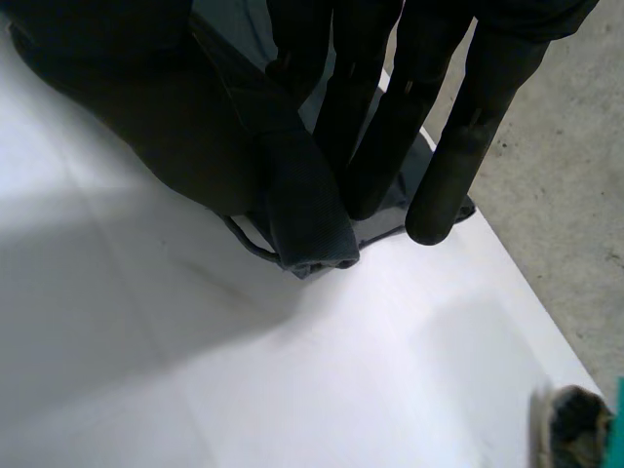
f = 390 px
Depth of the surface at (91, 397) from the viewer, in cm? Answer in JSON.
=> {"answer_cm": 11.7}
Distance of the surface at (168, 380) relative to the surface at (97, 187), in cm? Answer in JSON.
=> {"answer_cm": 8.0}
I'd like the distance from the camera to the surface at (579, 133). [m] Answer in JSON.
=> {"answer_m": 0.495}
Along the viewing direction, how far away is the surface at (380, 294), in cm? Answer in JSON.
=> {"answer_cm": 24.7}
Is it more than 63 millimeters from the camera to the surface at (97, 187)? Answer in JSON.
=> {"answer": true}
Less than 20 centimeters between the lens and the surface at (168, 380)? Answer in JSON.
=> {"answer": true}
